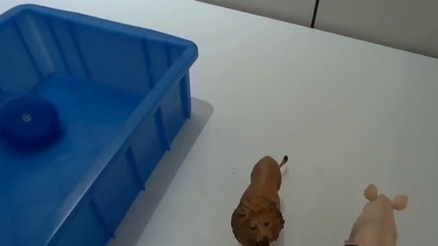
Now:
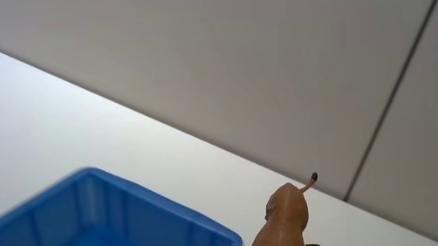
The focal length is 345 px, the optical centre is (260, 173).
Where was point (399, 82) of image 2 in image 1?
out of view
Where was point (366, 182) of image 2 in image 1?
[330, 0]
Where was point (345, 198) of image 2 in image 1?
[312, 24]
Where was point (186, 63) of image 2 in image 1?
out of view
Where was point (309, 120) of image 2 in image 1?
out of view
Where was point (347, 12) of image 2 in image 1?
out of view
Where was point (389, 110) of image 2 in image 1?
out of view
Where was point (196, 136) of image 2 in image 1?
out of view
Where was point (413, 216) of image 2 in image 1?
[380, 30]
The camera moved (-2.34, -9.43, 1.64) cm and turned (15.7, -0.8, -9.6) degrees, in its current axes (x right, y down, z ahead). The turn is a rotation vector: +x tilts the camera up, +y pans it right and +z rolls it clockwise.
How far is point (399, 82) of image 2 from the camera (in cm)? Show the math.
Same point in image 1: out of view, so can't triangulate
Estimated depth ≈ 40.6 cm
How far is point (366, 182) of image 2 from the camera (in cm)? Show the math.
Same point in image 1: (330, 0)
Lens distortion: small
Corrected for the turn = (330, 0) rotated by (-15.7, 0.8, 9.6) degrees = (347, 118)
Parallax in y = 118 − 182 = -64 px
Pixels from centre = 118 − 173 = -55 px
Depth = (focal length × move down − pixels from centre × move ahead) ÷ parallax = (345 × (-9.43) − (-55) × 1.64) ÷ (-64) = (-3253.35 − (-90.2)) ÷ (-64) = -3163.15 ÷ (-64) = 49.4 cm
